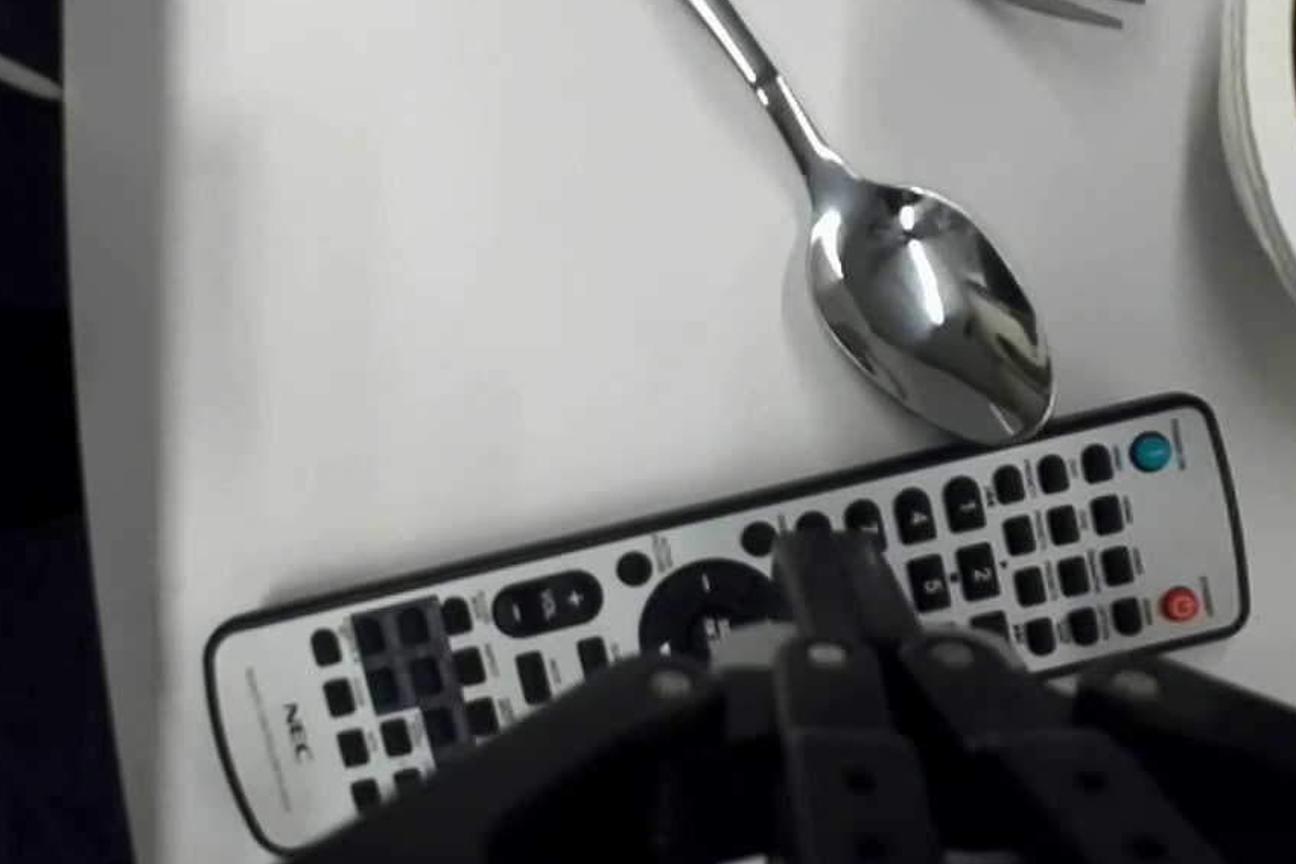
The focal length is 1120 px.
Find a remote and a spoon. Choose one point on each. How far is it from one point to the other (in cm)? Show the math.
Remote: at (627, 603), depth ≈ 22.2 cm
Spoon: at (931, 312), depth ≈ 21.1 cm
Gap in the image plane ≈ 8.0 cm
Depth gap = 22.2 - 21.1 = 1.1 cm
Total distance = √(gap in the image plane² + depth gap²) = √(8.0² + 1.1²) = 8.1 cm
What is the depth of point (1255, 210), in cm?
18.3
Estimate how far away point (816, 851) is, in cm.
8.8
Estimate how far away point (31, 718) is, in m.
1.144
